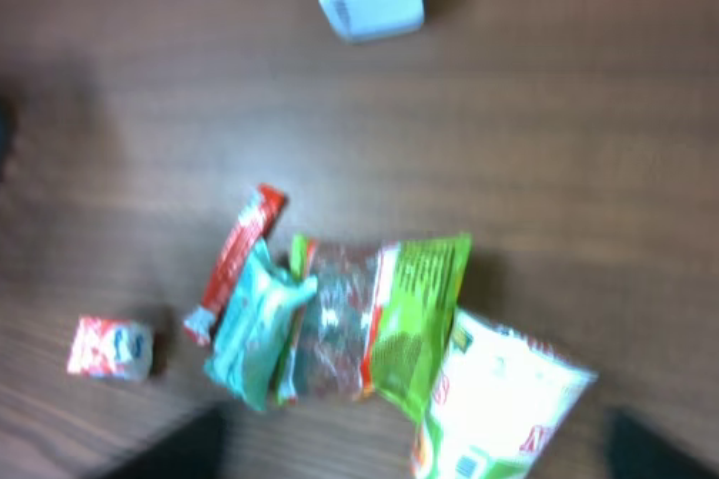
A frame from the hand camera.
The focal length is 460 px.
| TCP to the green packet at (270, 297) along tool axis | 238 mm |
| lateral correction for the green packet at (270, 297) | left |
